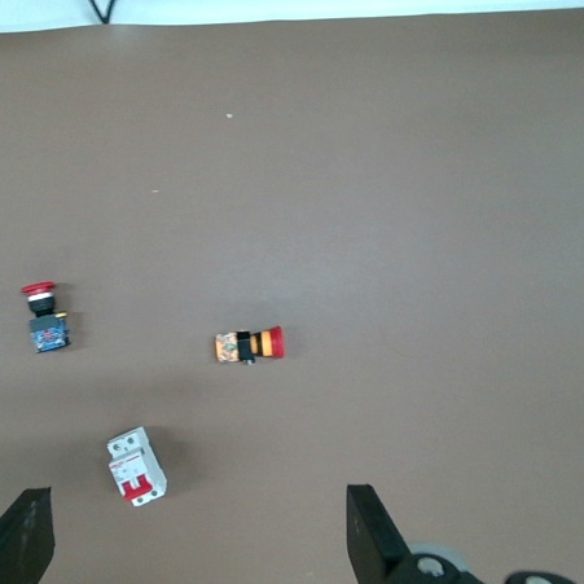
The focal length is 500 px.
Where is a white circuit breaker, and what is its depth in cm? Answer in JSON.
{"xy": [135, 469], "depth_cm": 53.2}
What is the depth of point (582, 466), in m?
0.60
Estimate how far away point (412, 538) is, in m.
0.60
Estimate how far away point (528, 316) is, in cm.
60.5
